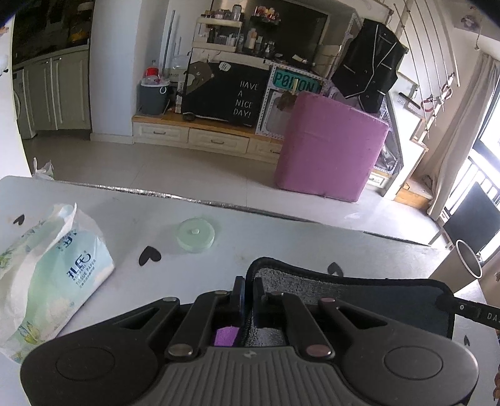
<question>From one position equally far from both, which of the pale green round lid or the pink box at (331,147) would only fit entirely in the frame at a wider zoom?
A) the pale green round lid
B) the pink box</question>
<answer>B) the pink box</answer>
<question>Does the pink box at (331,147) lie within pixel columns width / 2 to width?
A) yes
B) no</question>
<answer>A) yes</answer>
